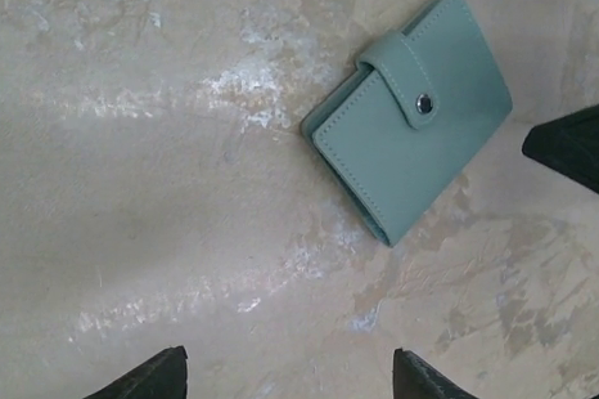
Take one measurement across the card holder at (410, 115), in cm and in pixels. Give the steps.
Real size ≈ 7.7 cm
Opposite edges: (356, 62), (468, 160)
Size in pixels = √((468 - 356)² + (160 - 62)²) = 149 px
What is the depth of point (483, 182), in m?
0.297
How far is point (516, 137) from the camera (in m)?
0.302
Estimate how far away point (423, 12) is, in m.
0.239
